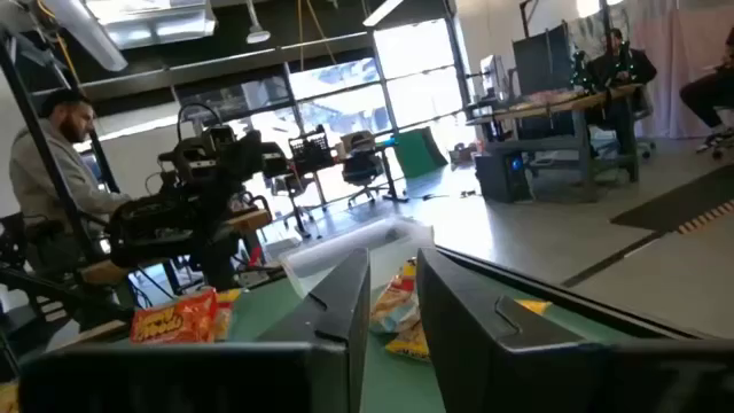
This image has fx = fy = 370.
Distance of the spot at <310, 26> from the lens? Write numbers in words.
Four hundred eighty-two centimetres
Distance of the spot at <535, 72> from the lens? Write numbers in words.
Three hundred seventy-six centimetres
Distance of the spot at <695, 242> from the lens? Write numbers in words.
Two hundred four centimetres
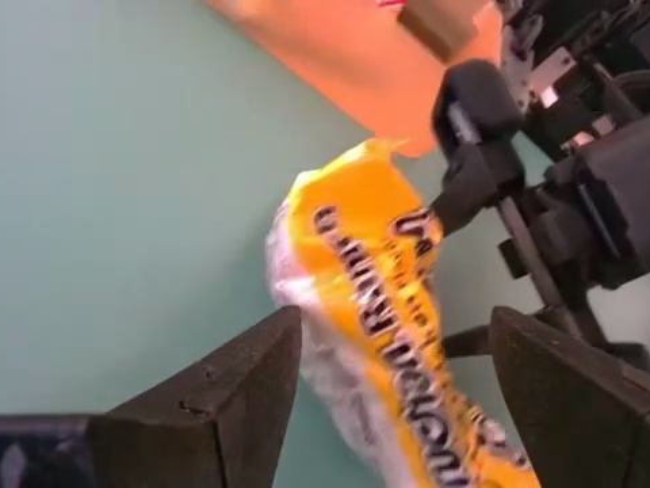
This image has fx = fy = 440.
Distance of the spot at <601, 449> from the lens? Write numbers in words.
Six centimetres
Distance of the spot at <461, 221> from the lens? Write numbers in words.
Twenty-one centimetres
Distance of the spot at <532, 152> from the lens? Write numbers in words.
Forty-one centimetres
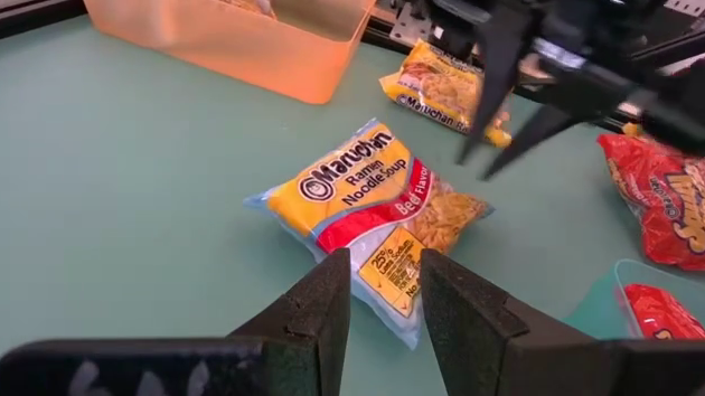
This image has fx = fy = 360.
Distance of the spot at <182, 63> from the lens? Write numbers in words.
Thirty-three centimetres
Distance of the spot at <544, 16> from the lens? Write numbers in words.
Eighteen centimetres
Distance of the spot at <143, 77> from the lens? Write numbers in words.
Thirty centimetres
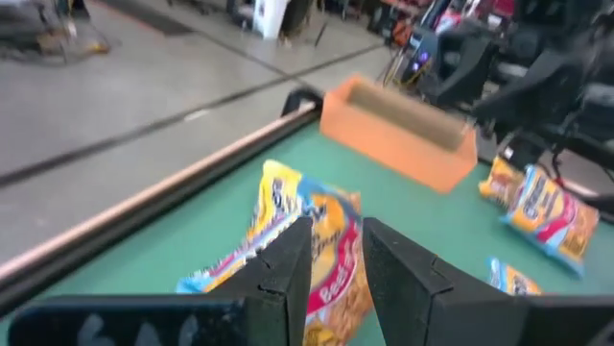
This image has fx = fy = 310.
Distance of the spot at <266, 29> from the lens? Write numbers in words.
Three hundred seventy-three centimetres
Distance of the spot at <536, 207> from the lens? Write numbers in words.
Forty-five centimetres
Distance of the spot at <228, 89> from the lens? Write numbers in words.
Two hundred forty-six centimetres
